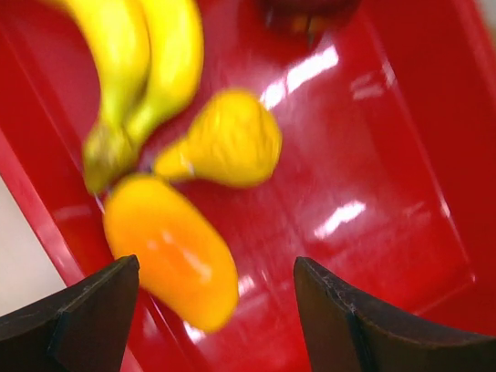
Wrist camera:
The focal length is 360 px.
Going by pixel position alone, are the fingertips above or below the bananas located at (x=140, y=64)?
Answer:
below
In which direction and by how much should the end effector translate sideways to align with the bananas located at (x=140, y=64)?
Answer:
left by 4.5cm
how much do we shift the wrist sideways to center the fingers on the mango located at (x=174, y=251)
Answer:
left by 2.8cm
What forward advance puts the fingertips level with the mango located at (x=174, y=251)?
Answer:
4.5cm
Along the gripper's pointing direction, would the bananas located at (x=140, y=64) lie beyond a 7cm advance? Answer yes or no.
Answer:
yes
